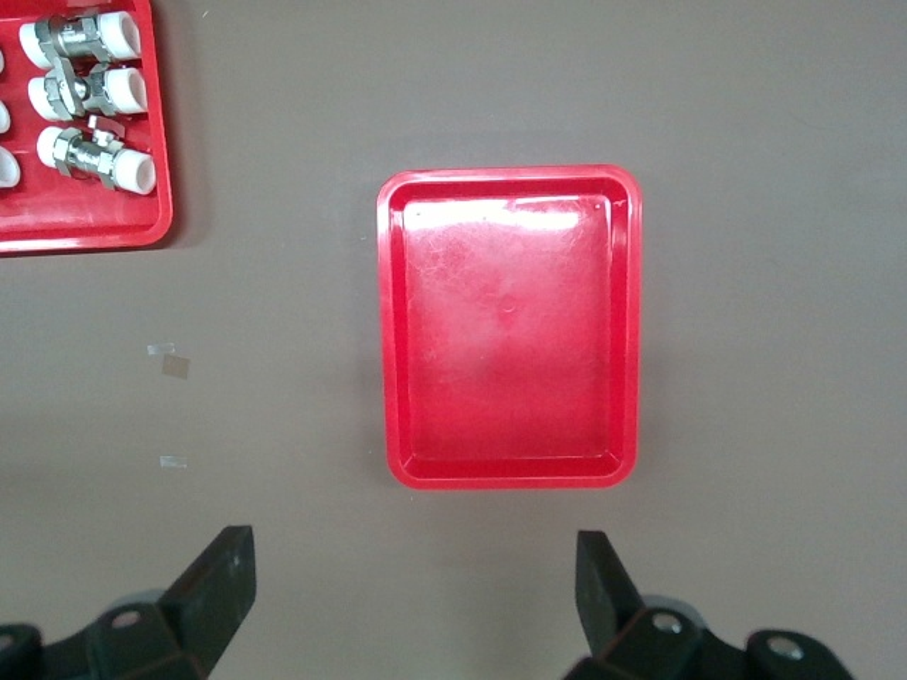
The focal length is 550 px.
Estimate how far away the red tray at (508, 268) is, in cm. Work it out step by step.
Physical span: about 32.8 cm
Opposite edges: (508, 168), (514, 487)
Span in the image = sqrt((514 - 508)^2 + (487 - 168)^2) = 319 px
Depth = focal length * physical span / span in the image = 550 * 32.8 / 319 = 56.6 cm
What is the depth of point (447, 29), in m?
0.550
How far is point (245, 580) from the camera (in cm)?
14.5
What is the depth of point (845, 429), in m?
0.589
